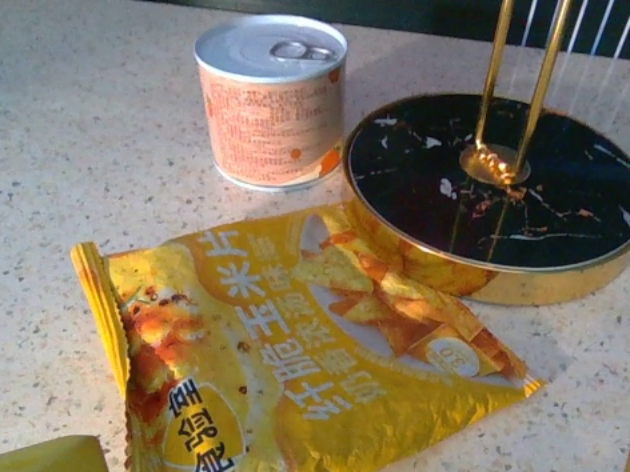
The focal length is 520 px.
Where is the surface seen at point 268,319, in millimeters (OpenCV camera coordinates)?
(-16, 30, 185)

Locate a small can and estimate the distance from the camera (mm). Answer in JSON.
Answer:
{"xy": [274, 99], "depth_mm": 246}

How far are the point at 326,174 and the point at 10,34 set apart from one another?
29.8 cm

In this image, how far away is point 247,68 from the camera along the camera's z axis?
0.249m

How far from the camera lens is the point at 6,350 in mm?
208

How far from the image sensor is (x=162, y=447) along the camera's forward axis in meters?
0.143

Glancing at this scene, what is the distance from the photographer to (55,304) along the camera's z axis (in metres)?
0.224

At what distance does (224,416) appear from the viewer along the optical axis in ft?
0.488

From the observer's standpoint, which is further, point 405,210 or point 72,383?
point 405,210

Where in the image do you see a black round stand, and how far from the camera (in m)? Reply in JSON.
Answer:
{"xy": [501, 199], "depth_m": 0.242}

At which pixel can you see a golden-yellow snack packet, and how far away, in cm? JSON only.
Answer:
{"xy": [302, 370], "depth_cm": 16.9}

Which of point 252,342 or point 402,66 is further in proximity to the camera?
point 402,66

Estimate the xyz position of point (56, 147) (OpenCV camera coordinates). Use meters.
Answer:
(-0.146, -0.050, 0.310)

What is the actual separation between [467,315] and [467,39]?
0.306 metres

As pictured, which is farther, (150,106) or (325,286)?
(150,106)

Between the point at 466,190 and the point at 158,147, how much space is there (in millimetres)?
176

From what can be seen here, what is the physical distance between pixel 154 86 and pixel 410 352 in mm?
269

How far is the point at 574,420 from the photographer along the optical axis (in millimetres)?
180

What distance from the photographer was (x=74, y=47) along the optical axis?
1.336 feet

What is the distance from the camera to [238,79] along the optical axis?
24.4 centimetres
